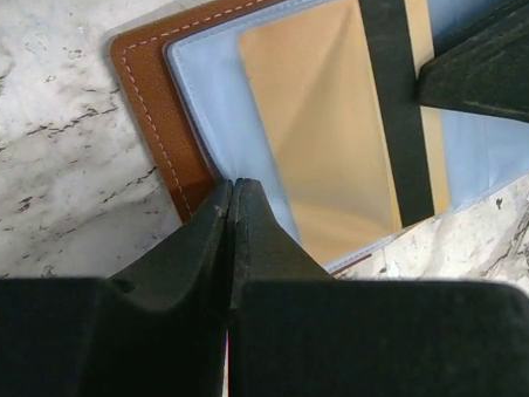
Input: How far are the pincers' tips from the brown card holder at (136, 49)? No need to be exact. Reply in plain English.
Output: Measured at the fingertips, my distance to the brown card holder at (136, 49) is 5 centimeters.
